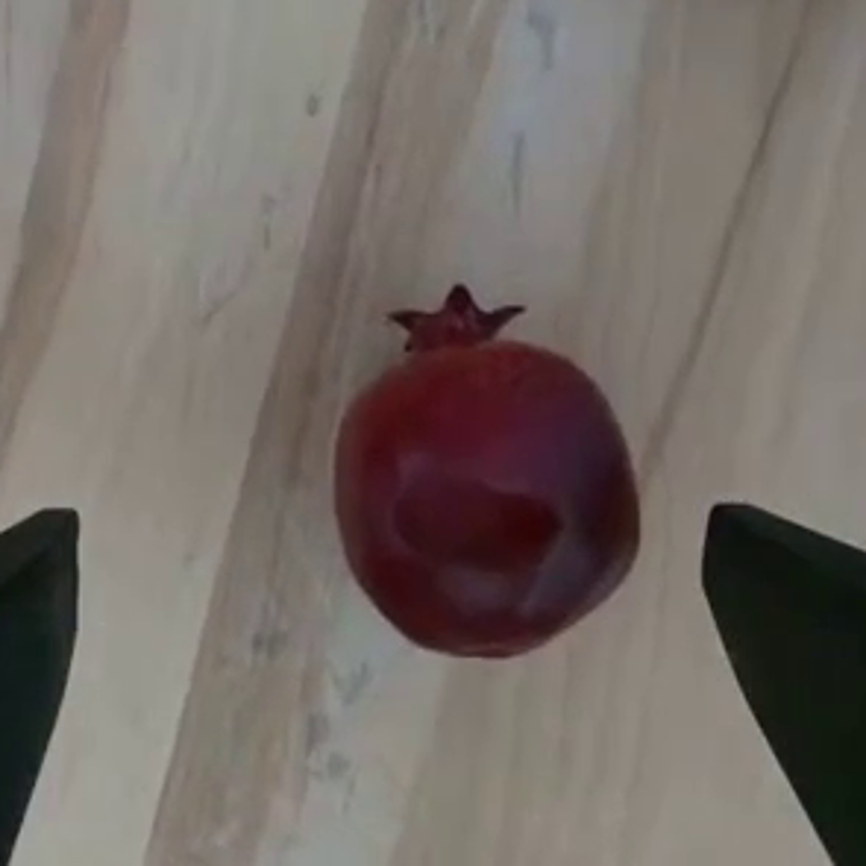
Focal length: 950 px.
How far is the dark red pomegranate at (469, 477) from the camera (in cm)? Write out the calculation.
Actual size ≈ 4.3 cm
Opposite edges: (345, 540), (610, 408)
Apparent size = sqrt((610 - 345)^2 + (540 - 408)^2) = 296 px
Depth = focal length * actual size / apparent size = 950 * 4.3 / 296 = 13.8 cm
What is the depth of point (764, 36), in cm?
16.1
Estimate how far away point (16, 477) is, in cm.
17.0
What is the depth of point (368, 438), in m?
0.14
